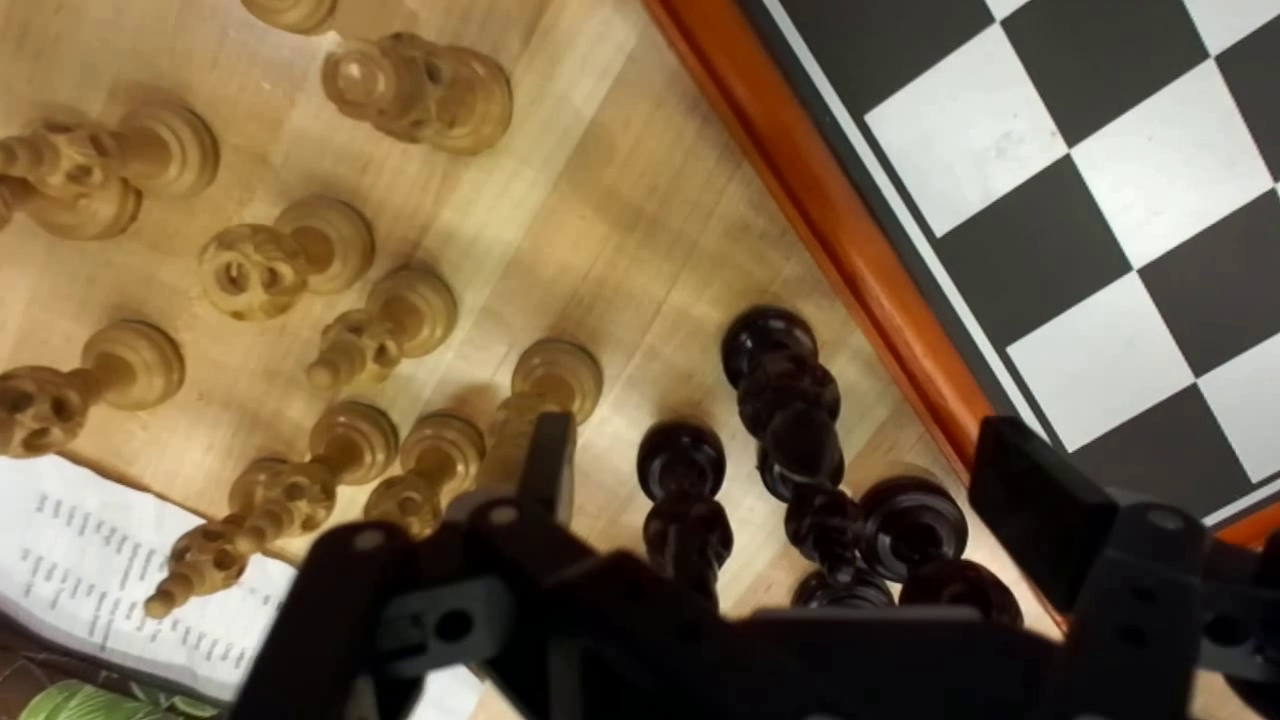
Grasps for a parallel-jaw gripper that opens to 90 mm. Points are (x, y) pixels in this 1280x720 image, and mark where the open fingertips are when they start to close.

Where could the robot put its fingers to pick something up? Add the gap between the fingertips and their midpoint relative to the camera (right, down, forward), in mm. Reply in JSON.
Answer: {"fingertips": [[303, 243], [447, 425]], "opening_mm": 63, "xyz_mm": [-73, -6, 205]}

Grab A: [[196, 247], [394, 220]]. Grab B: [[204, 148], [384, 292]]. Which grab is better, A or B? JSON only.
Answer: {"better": "A", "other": "blocked"}

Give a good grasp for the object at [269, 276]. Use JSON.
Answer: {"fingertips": [[256, 335], [345, 177]]}

